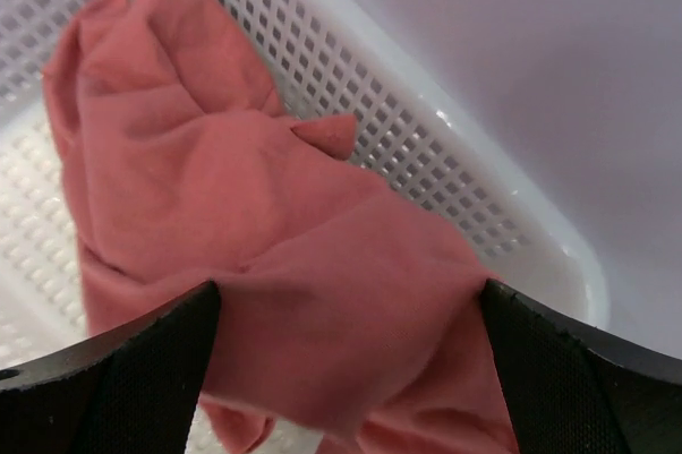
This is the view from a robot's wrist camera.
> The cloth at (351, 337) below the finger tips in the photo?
Yes.
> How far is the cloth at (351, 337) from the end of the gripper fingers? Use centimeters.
That's about 2.0 centimeters.
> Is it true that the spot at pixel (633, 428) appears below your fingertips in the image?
Yes.
